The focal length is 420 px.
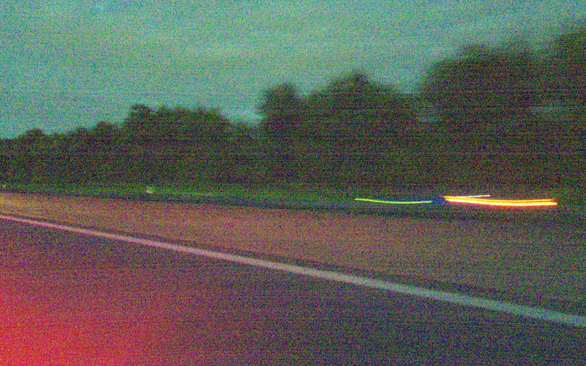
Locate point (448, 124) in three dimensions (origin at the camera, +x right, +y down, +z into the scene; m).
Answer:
(11.22, -4.10, 30.41)

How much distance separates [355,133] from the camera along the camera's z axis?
36223mm

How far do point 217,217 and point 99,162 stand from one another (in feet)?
199

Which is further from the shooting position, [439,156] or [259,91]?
[259,91]

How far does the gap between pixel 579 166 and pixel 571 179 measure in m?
0.82

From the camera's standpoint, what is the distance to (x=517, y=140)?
1041 inches

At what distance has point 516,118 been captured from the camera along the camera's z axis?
2796 cm

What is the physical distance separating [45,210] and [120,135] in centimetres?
4482

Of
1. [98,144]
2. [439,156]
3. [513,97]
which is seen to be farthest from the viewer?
[98,144]

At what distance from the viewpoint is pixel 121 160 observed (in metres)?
58.2

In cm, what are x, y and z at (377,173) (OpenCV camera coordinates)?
(650, -77, 3261)

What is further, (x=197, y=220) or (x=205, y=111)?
(x=205, y=111)

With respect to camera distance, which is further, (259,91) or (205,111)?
(205,111)

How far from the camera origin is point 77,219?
12.5 metres

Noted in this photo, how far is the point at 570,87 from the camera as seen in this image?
25731mm

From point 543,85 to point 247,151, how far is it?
26.0 m

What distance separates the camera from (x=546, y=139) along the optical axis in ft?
84.4

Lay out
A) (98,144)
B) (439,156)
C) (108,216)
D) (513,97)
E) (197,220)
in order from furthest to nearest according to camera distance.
1. (98,144)
2. (439,156)
3. (513,97)
4. (108,216)
5. (197,220)

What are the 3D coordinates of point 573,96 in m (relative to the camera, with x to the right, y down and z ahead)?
(16.83, -5.07, 25.49)

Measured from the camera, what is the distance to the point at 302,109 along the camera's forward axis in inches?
1465

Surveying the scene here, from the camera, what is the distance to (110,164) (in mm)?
59915

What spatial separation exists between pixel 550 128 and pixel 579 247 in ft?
88.4

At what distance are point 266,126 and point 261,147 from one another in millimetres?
2082
